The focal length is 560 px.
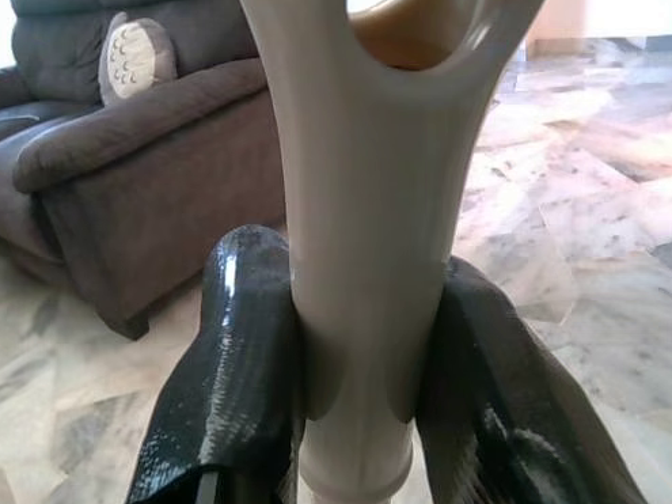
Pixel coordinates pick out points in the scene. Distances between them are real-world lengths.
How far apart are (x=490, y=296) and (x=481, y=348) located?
11 mm

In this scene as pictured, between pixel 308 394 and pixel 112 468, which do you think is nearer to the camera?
pixel 308 394

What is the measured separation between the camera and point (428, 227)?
6.5 cm

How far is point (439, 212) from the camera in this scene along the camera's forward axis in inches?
2.53

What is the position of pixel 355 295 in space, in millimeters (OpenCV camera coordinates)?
(2, 5, 68)

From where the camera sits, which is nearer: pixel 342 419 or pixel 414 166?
pixel 414 166

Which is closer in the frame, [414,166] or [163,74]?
[414,166]

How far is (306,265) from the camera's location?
0.07 m

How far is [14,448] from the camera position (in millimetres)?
1111

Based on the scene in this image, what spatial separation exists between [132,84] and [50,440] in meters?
0.86

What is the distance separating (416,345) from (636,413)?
105.6 centimetres

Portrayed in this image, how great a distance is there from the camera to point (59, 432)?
1129mm

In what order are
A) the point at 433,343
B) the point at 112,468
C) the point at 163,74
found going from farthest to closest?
the point at 163,74 → the point at 112,468 → the point at 433,343

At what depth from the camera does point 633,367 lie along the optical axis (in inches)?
41.42

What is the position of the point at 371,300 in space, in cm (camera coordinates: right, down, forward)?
(0.4, 0.6, 6.9)

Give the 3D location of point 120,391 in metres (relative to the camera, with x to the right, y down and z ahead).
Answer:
(-0.479, 0.309, 1.208)

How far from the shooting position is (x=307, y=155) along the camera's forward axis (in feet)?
0.20

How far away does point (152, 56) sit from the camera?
139.4 cm

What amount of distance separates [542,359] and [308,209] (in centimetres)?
3.4

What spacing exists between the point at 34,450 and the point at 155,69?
3.054 ft

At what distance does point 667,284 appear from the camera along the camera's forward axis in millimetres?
1236

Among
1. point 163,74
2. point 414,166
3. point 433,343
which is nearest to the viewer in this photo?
point 414,166

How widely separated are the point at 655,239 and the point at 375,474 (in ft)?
4.94
